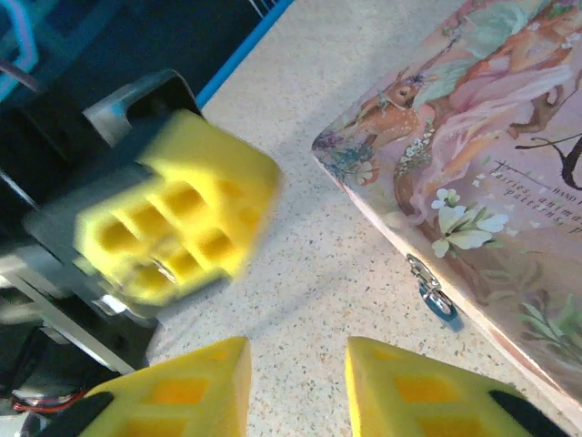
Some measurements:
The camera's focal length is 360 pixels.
**How much distance separates the camera from the spot at column 40, row 223? Roughly is fine.**
It's 100 mm away.

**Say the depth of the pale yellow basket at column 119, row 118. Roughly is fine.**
I don't see any pale yellow basket in this image.

**Looking at this photo, would you say the spot at column 52, row 315 is nearer to the camera than the pink illustrated box at column 491, row 155? (yes/no)**
yes

